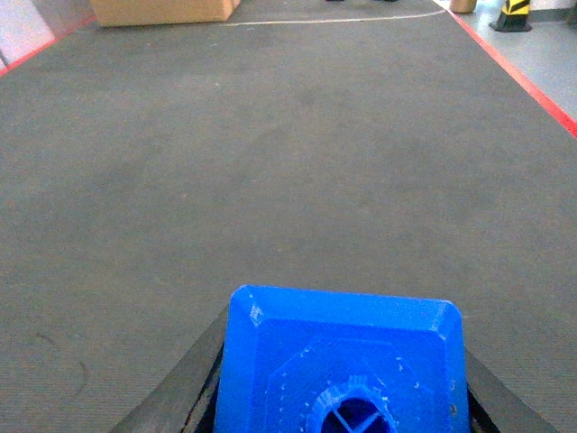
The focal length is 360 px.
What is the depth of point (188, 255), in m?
0.431
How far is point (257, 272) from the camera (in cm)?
40.5
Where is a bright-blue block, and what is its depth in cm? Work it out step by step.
Location: (347, 346)
Endpoints: (222, 359), (464, 359)
Size in pixels = 464 - 222 = 242 px
True size ≈ 4.5 cm
Depth = focal length * true size / size in pixels = 360 * 4.5 / 242 = 6.7 cm
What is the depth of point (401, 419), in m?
0.062
